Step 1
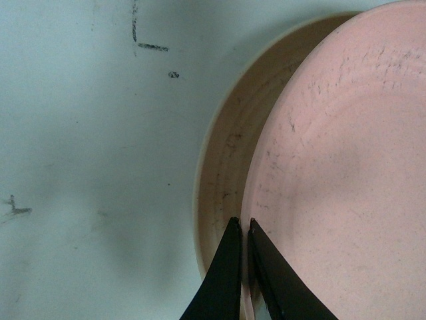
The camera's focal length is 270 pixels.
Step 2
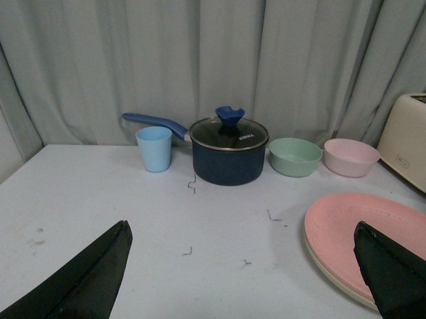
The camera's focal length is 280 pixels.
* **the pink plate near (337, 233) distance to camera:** 441 millimeters
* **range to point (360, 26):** 541 millimeters
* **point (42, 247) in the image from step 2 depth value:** 421 millimeters
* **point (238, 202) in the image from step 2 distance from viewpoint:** 527 millimeters
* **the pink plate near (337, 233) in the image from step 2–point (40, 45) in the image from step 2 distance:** 670 millimeters
